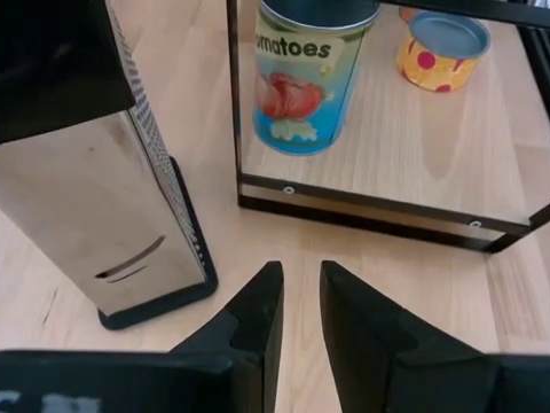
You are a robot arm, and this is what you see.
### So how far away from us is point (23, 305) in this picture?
24 cm.

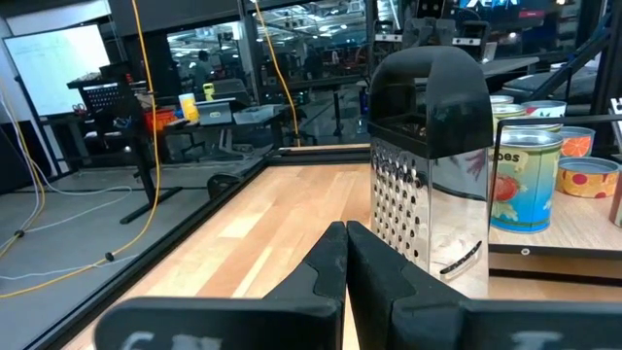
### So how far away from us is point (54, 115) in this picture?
363 cm.

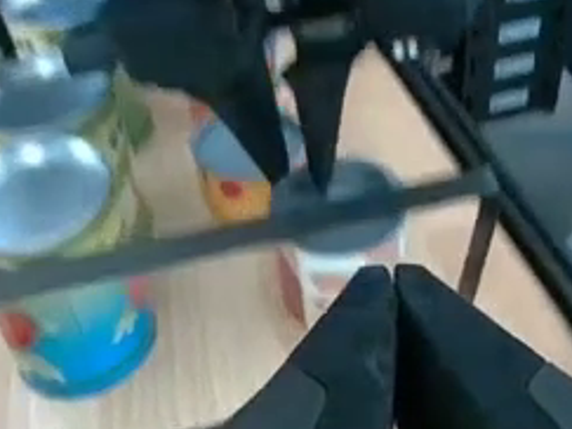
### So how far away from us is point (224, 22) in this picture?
25 cm.

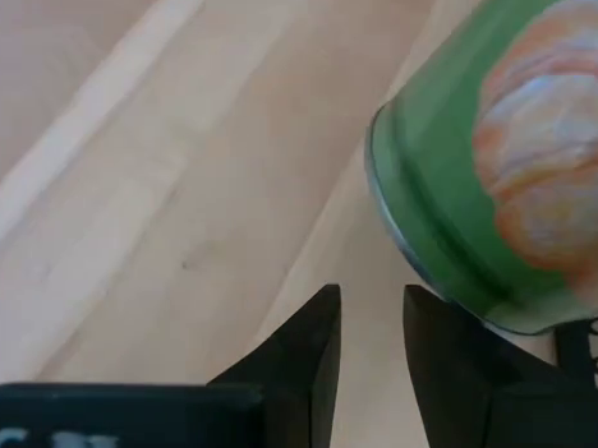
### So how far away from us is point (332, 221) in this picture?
15 cm.

